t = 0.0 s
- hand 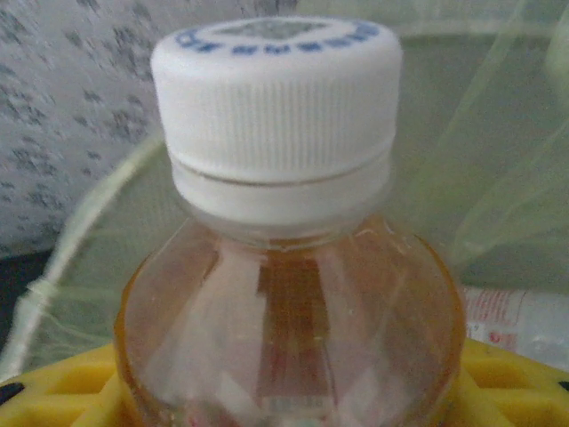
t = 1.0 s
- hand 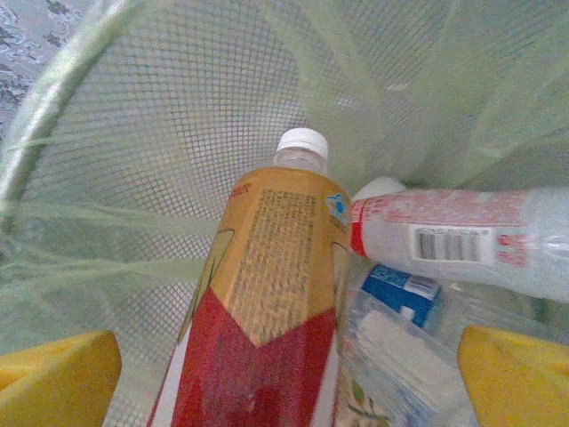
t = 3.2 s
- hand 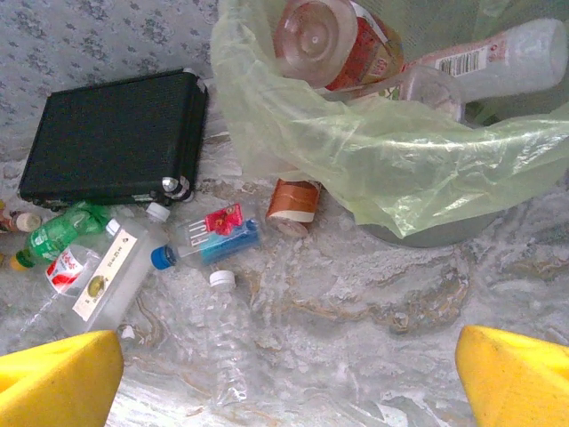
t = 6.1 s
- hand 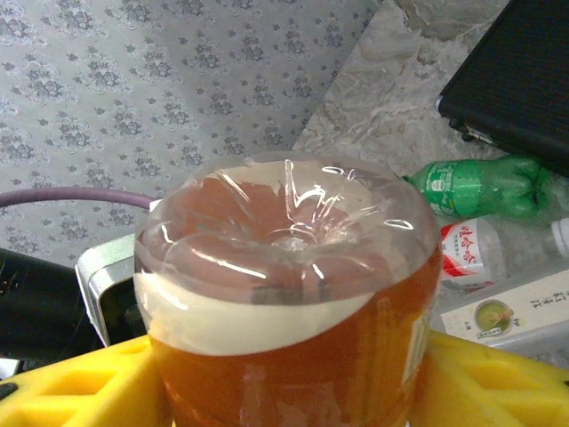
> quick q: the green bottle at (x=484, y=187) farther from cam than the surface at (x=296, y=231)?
yes
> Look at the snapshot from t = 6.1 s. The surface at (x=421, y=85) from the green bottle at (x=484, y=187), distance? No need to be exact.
243 mm
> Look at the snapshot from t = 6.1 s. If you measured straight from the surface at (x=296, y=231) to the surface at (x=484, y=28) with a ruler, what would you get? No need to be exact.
525 mm
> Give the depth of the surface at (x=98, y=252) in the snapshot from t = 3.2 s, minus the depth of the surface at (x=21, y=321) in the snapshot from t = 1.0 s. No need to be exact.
364 mm
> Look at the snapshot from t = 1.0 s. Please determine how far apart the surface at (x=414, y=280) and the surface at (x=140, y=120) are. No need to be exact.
188 mm
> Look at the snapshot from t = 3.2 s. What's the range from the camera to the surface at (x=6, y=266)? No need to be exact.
599 mm
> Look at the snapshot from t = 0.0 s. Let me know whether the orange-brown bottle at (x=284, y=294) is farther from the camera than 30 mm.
yes
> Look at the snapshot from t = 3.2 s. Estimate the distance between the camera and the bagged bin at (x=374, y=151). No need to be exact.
159 mm
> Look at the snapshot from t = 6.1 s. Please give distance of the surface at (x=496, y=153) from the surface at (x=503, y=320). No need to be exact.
200 mm
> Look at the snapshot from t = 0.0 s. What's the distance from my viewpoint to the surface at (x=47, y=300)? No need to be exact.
136 mm
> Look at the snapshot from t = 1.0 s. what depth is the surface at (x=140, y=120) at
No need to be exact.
145 mm
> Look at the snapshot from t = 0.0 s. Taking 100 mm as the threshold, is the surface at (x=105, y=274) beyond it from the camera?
yes
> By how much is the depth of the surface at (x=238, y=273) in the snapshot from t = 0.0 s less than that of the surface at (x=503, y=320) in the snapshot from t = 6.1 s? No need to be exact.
211 mm
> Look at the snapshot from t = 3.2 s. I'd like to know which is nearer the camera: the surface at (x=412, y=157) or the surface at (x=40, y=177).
the surface at (x=412, y=157)
